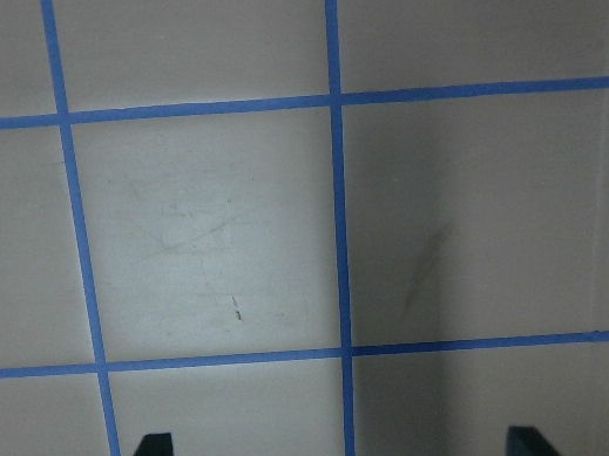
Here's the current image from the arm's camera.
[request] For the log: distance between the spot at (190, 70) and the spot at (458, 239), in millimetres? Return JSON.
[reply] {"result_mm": 286}
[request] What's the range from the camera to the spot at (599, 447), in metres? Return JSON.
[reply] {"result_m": 0.557}
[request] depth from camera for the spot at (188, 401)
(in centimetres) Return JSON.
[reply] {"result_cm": 53.6}
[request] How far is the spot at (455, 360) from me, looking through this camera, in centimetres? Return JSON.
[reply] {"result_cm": 53.4}
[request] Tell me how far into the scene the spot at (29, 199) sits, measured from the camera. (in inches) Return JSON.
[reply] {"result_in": 19.4}
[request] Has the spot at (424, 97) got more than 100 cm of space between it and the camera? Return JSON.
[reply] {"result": false}
